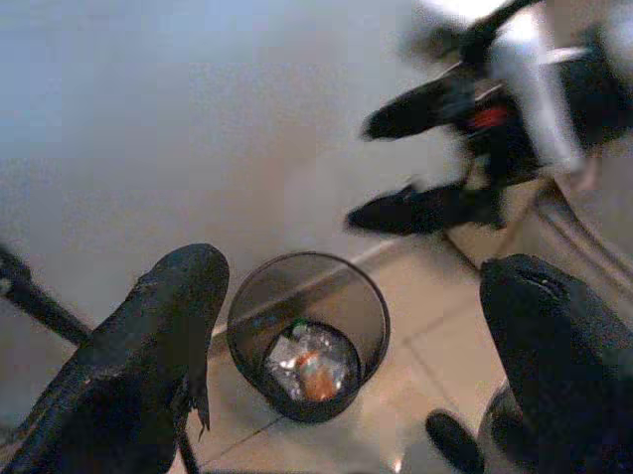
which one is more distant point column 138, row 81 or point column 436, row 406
point column 436, row 406

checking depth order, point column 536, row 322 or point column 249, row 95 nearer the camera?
point column 536, row 322

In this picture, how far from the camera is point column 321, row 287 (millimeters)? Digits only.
834

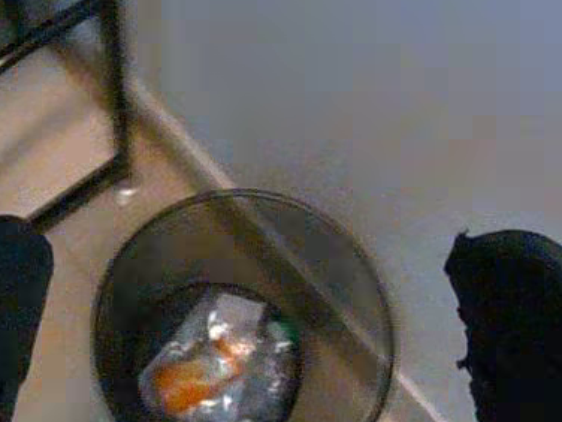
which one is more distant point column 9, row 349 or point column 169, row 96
point column 169, row 96

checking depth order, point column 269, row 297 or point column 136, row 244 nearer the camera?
point column 136, row 244

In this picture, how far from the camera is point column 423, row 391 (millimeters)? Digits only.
669

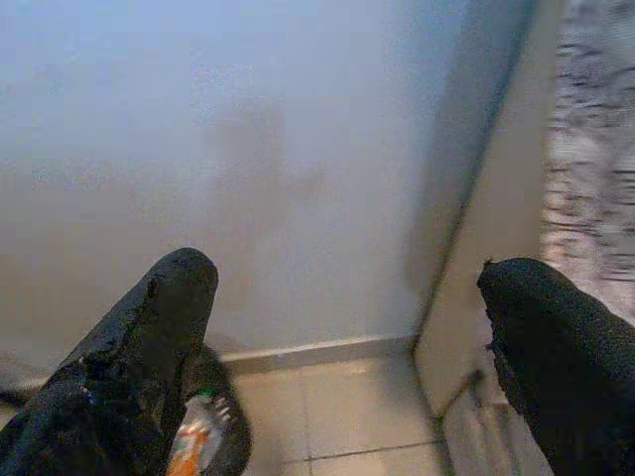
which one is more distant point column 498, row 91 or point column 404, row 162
point column 404, row 162

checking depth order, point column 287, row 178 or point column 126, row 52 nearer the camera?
point column 126, row 52

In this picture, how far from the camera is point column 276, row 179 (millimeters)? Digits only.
452

